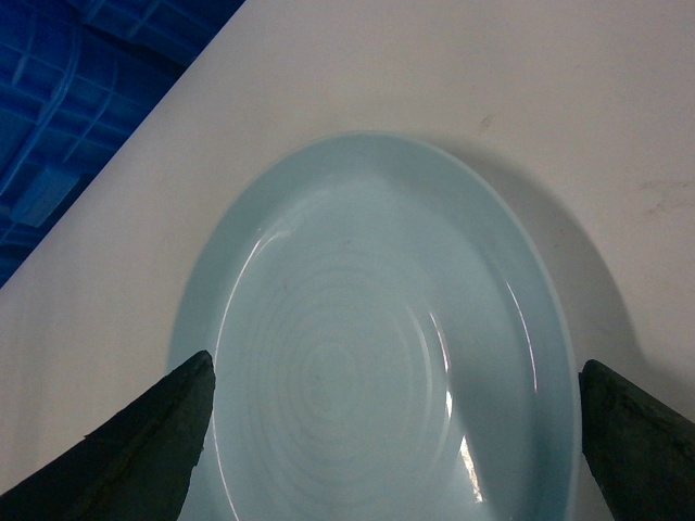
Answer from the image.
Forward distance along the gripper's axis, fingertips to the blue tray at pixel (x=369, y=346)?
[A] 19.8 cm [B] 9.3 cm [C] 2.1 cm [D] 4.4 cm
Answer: [D]
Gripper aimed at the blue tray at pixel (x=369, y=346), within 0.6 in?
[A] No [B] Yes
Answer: [A]
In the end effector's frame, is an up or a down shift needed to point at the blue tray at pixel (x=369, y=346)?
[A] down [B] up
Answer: [A]
